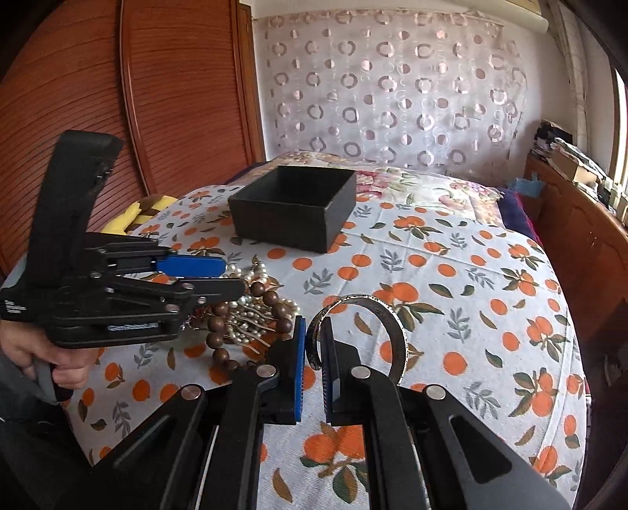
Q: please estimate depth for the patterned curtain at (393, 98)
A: 1538 mm
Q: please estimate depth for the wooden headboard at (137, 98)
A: 567 mm
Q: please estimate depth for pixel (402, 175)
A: 1157 mm
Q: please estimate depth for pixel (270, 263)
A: 260 mm
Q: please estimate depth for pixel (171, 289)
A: 123 mm
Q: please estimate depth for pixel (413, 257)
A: 250 mm
